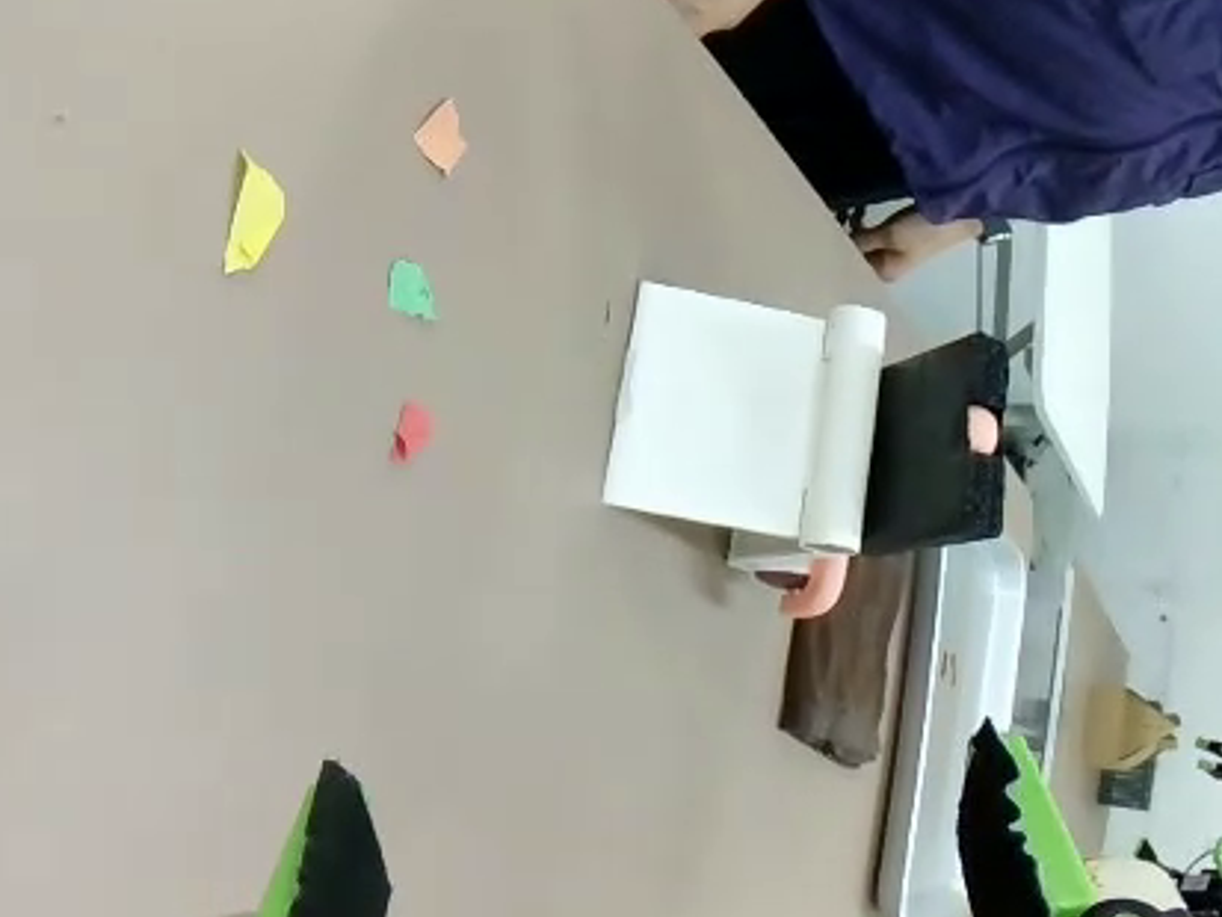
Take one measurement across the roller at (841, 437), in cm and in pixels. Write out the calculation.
Real size ≈ 11.0 cm
Opposite edges: (827, 553), (858, 306)
Size in pixels = √((858 − 827)² + (553 − 306)²) = 249 px
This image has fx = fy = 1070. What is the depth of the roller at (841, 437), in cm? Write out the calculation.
Depth = focal length × real size / size in pixels = 1070 × 11.0 / 249 = 47.3 cm
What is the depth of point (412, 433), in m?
0.356
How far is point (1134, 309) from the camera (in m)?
3.656
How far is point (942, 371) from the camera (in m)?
0.428
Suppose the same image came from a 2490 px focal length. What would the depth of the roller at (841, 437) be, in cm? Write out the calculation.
Depth = focal length × real size / size in pixels = 2490 × 11.0 / 249 = 110.0 cm
